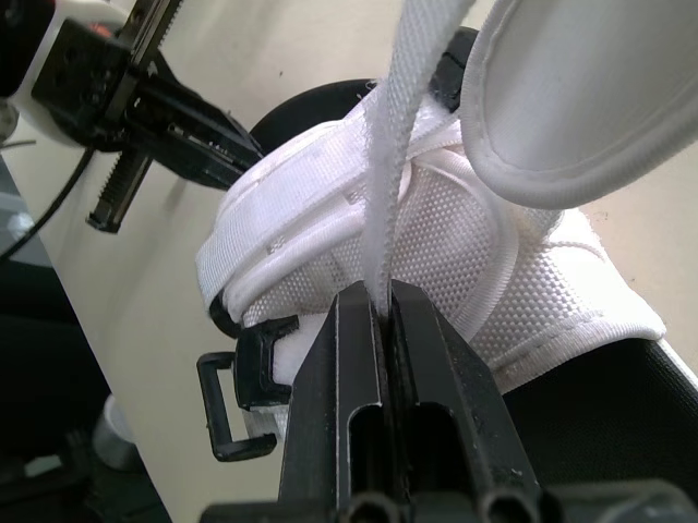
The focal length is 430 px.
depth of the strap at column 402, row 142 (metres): 0.069
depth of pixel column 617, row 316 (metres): 0.088
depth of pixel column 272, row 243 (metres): 0.115
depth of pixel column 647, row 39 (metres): 0.063
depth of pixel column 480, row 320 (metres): 0.095
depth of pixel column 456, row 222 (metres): 0.100
